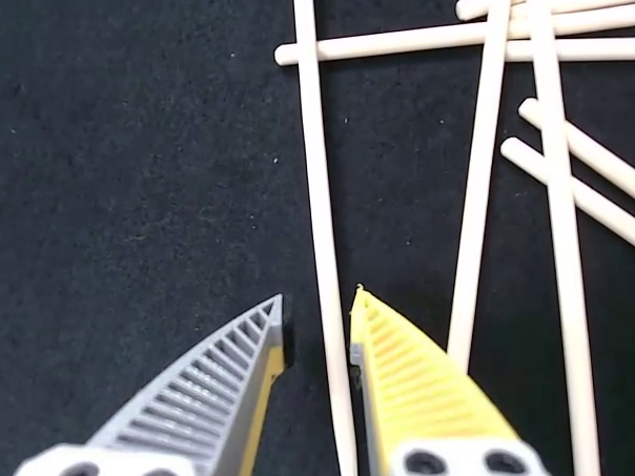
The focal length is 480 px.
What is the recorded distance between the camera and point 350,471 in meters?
0.130

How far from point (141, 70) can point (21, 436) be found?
12.1 cm

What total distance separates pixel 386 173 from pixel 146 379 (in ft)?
0.310

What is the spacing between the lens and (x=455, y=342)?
0.433ft

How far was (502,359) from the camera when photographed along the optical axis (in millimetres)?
131

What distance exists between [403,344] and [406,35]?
0.090 meters

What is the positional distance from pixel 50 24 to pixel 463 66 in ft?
0.450

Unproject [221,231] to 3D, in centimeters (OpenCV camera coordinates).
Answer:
(-2.9, -0.2, 14.6)

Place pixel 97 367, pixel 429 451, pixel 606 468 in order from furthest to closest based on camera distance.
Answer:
pixel 97 367
pixel 606 468
pixel 429 451

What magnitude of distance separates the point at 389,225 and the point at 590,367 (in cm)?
6.5

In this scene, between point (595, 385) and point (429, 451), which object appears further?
point (595, 385)

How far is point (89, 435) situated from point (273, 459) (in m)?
0.057

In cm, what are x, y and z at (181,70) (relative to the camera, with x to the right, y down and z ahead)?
(-4.4, -5.4, 15.4)

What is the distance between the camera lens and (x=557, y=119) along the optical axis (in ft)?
0.426

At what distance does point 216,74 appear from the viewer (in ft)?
0.499

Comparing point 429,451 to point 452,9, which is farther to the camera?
point 452,9

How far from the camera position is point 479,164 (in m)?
0.135

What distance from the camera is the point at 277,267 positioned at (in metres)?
0.142

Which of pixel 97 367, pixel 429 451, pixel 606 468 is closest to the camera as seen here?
pixel 429 451

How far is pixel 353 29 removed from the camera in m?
0.148

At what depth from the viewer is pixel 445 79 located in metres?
0.142

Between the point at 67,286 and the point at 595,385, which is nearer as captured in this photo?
the point at 595,385

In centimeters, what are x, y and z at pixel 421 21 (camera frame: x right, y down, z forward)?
(3.1, -6.6, 14.5)
